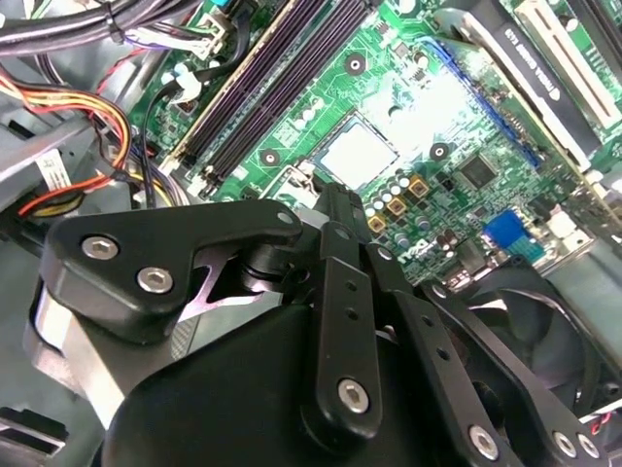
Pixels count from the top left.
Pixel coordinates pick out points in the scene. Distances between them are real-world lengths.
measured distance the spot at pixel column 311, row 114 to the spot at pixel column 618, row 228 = 6.7 inches
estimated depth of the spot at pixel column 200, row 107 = 8.9 inches
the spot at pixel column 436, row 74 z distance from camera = 8.5 inches
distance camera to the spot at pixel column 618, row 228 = 7.5 inches
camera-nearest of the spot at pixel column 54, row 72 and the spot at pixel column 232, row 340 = the spot at pixel column 232, row 340
